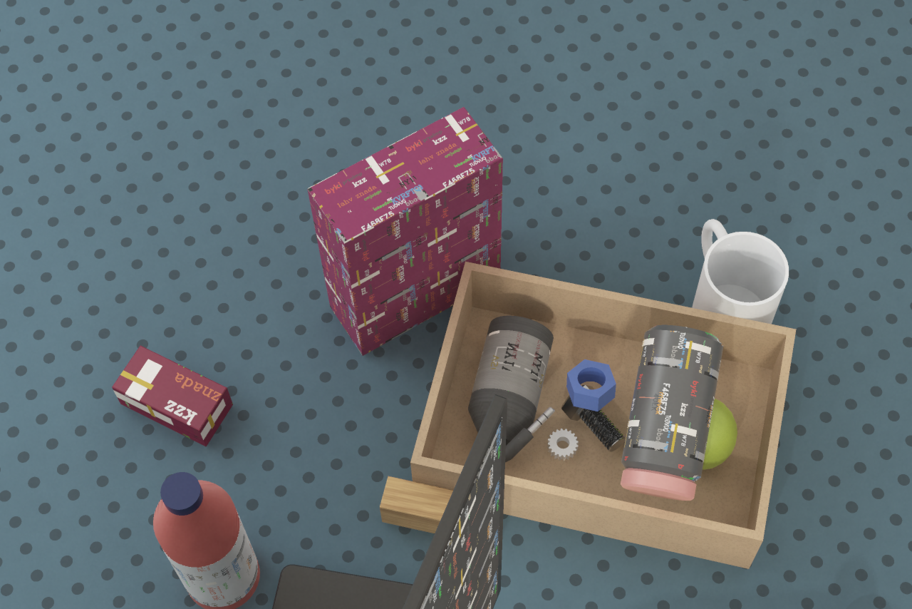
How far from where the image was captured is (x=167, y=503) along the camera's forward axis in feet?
3.735

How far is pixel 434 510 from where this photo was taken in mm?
1311

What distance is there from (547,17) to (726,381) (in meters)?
0.449

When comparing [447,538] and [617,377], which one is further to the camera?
[617,377]

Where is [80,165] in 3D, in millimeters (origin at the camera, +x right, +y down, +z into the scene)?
(-375, -139, 1525)

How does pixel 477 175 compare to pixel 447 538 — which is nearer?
pixel 447 538

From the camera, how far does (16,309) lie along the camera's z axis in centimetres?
145.2

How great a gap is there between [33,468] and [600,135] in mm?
634

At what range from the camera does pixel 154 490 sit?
136.5 centimetres

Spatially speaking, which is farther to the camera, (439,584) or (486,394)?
(486,394)

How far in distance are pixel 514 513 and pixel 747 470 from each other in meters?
0.213

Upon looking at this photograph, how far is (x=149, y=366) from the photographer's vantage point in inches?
54.26

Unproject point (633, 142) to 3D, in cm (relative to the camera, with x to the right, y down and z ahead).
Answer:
(17.8, -16.2, 152.8)

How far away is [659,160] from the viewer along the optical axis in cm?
151.7

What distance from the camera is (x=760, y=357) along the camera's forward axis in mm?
1392

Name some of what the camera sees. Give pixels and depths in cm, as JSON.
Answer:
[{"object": "bottle", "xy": [206, 542], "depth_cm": 117.7}, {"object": "block", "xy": [413, 504], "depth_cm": 131.4}]

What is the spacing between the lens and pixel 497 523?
1.053 meters

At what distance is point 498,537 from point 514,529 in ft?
0.851
